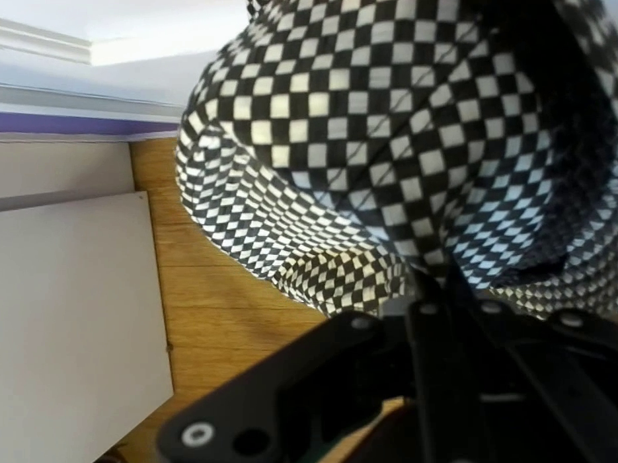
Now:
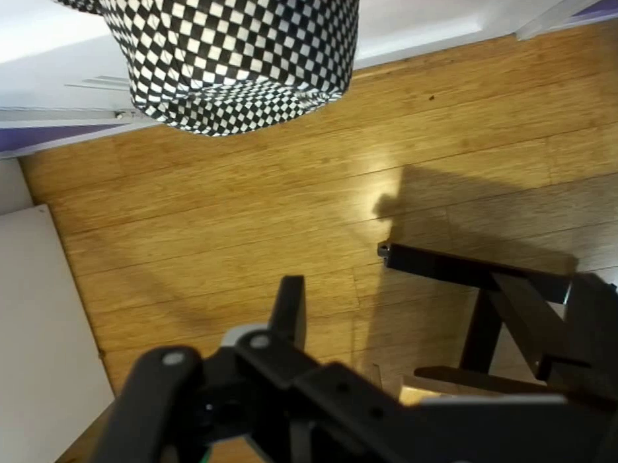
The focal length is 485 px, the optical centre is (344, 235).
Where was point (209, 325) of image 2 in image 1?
[279, 340]
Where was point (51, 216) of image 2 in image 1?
[148, 203]
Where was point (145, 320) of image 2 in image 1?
[217, 323]
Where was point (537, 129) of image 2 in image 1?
out of view
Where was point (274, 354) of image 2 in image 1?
on the gripper
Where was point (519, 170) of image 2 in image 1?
out of view
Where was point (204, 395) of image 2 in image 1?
on the gripper
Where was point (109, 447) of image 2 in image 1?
on the gripper
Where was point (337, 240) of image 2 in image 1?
hidden
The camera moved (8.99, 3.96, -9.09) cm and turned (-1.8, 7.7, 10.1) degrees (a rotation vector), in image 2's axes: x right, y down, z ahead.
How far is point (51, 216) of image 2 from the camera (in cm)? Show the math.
In image 1: (148, 203)
Lens distortion: small
Without the rotation = (148, 203) rotated by (1.8, -7.7, -10.1) degrees = (63, 228)
Disparity in x = 63 - 51 = 12 px
Pixels from centre = 63 - 344 = -281 px
Depth = (focal length * move right - pixels from centre * move ahead) / disparity = (485 * 8.99 - (-281) * (-9.09)) / 12 = (4360.15 - 2554.29) / 12 = 1805.86 / 12 = 150.5 cm
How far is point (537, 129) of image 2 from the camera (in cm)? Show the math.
In image 1: out of view, so can't triangulate
Depth by eye ~ 144.1 cm
